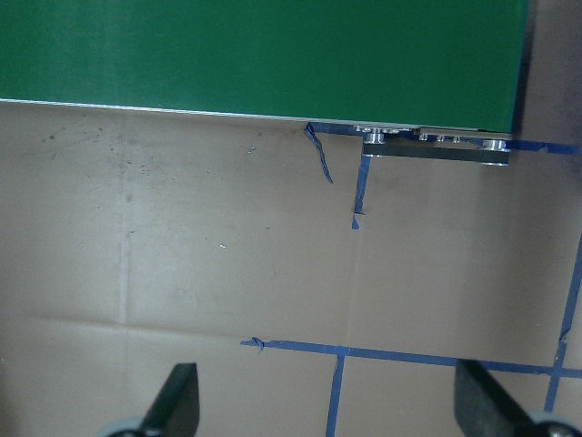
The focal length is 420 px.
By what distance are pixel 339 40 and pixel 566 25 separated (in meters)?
0.238

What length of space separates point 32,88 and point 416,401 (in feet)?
1.633

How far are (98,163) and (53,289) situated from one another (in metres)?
0.153

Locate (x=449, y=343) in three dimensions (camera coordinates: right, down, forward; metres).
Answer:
(0.172, 0.137, 0.464)

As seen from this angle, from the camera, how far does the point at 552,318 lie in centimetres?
45.5

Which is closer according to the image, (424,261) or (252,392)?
(424,261)

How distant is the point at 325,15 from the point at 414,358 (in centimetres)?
35.9

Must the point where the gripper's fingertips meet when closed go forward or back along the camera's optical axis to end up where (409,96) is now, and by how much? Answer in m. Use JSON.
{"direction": "forward", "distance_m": 0.196}

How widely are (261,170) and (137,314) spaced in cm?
21.3

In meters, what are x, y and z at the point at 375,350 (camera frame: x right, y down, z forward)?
(0.091, 0.145, 0.468)

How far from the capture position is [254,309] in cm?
46.7

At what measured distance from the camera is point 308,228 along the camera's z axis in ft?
1.476

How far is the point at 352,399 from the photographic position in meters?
0.479

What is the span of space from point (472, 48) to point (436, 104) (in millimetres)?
52

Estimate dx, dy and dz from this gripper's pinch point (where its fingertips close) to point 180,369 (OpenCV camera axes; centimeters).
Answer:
(-4.9, -0.8, -2.0)

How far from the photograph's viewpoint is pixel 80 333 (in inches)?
18.84

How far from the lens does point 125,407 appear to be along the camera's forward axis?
1.613ft

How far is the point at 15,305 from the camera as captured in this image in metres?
0.476

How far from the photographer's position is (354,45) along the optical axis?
0.352m

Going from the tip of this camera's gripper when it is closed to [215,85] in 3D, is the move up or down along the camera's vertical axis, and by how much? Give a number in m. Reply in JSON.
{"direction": "up", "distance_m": 0.171}

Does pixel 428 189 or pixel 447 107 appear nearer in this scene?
pixel 447 107

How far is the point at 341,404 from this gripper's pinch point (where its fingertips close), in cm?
35.8

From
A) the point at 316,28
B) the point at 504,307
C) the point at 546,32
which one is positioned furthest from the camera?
the point at 504,307

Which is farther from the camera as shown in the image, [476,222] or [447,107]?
[476,222]

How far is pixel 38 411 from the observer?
1.630 feet

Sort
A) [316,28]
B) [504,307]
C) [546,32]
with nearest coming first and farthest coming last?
[316,28] → [546,32] → [504,307]

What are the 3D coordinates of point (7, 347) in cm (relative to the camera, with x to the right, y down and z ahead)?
(-32.9, 14.8, 48.5)
